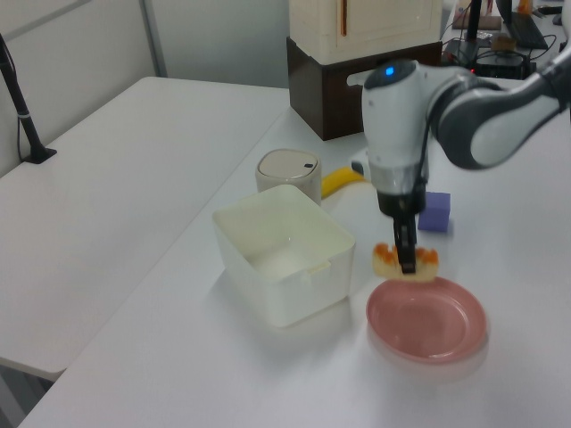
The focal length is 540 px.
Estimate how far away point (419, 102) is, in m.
0.73
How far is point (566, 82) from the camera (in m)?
0.66
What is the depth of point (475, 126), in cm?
66.1
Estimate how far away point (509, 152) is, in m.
0.68
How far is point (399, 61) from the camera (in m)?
0.73
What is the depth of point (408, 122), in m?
0.73
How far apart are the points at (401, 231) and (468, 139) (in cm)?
22.1
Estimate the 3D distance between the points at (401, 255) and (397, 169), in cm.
15.1
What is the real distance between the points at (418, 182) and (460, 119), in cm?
14.5
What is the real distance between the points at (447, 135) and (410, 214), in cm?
17.7
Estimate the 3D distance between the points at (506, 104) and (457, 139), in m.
0.07
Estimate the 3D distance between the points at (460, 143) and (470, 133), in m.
0.02
